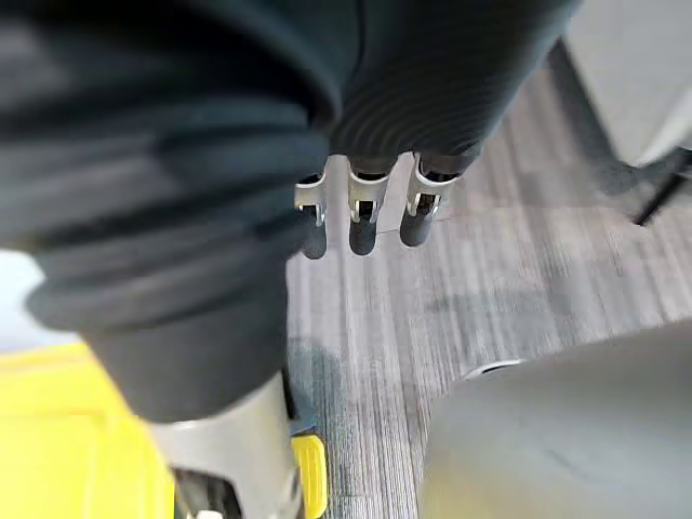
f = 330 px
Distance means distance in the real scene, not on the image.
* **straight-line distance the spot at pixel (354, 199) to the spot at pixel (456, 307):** 481 mm.
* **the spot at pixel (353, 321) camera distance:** 631 mm.
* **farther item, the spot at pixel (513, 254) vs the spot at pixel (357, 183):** The spot at pixel (513, 254).
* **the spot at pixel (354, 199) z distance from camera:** 152 mm.
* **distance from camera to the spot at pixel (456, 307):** 577 mm.
